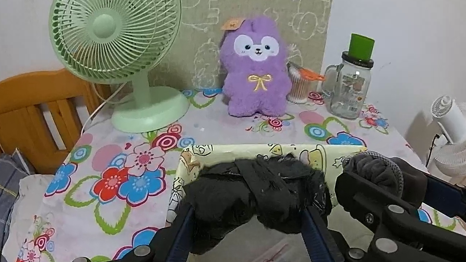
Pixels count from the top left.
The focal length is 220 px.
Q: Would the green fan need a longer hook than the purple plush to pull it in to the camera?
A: No.
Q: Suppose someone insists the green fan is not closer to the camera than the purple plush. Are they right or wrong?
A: Wrong.
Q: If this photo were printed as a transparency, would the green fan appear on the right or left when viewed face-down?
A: Right.
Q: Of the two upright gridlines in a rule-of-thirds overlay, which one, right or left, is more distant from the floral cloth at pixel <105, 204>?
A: Right.
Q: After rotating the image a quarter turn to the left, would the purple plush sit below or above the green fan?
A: Above.
